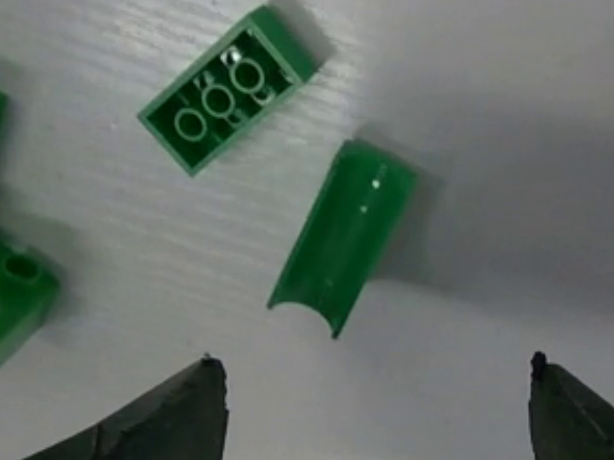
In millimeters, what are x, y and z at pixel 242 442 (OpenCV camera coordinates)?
(-16, 54, 209)

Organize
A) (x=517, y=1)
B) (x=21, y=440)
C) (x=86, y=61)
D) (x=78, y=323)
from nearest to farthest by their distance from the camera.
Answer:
(x=517, y=1), (x=86, y=61), (x=78, y=323), (x=21, y=440)

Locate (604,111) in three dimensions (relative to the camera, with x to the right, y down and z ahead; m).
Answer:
(0.055, -0.022, 0.147)

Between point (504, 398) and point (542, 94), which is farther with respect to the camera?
point (504, 398)

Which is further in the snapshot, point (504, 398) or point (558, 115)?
point (504, 398)

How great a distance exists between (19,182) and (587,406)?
135mm

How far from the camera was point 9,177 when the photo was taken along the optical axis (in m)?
0.19

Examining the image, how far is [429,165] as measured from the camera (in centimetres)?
16.2

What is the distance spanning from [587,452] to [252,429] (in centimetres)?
12.1

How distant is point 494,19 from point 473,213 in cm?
3.9

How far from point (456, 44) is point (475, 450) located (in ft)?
0.32

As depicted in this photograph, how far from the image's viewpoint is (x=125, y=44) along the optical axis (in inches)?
6.64

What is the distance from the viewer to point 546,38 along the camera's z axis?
0.475 ft

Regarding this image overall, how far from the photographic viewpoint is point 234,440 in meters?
0.21

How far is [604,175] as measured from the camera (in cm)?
15.3

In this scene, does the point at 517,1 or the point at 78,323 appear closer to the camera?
the point at 517,1

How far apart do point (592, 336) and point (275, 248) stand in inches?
2.79

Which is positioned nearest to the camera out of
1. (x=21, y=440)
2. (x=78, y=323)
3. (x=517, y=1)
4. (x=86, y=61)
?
(x=517, y=1)

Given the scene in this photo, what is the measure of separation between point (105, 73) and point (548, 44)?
0.289 feet

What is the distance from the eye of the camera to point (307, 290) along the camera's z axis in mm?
162

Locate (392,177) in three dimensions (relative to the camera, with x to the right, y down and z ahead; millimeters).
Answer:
(17, -10, 157)

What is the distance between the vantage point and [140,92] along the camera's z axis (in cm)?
17.3

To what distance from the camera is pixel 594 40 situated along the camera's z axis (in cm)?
14.3
